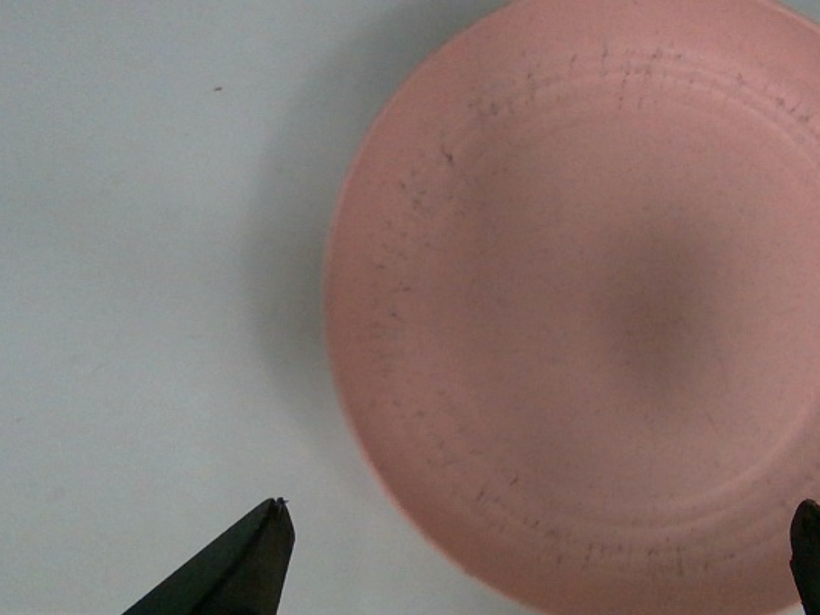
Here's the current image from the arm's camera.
- the pink plate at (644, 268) ahead of fingertips along the gripper's axis: 0.136m
- the pink plate horizontal side vs hand: Right
